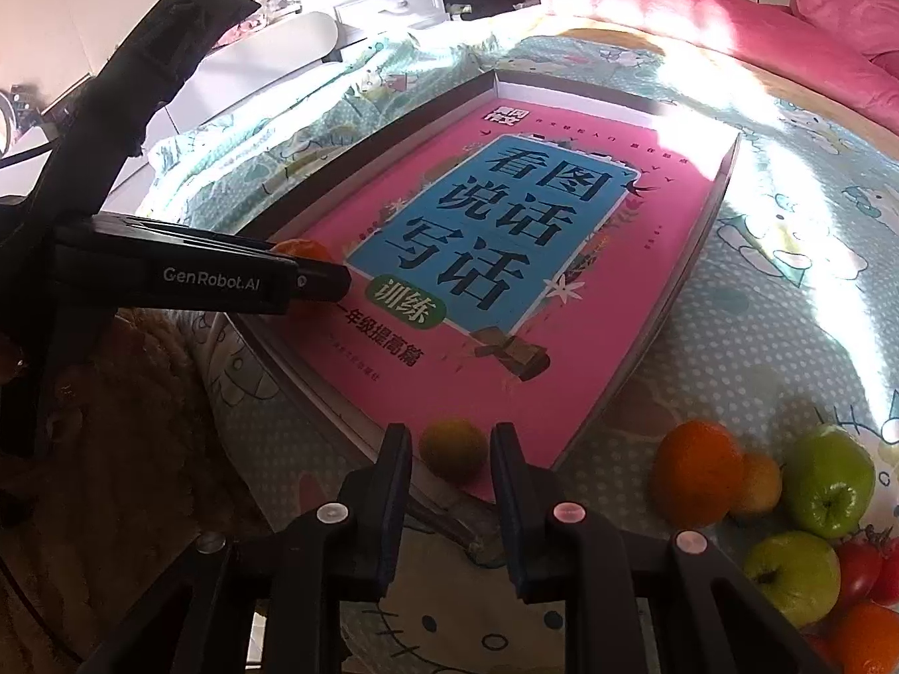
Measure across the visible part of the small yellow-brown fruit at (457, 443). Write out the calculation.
Actual size: about 2.2 cm
Endpoints: (438, 477), (470, 422)
Apparent size = sqrt((470 - 438)^2 + (477 - 422)^2) = 64 px
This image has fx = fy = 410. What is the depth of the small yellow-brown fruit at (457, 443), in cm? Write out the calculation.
Depth = focal length * actual size / apparent size = 410 * 2.2 / 64 = 14.1 cm
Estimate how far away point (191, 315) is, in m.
0.25
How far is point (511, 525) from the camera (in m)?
0.08
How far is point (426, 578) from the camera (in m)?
0.13
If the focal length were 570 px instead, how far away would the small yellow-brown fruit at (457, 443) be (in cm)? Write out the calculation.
Depth = focal length * actual size / apparent size = 570 * 2.2 / 64 = 19.6 cm
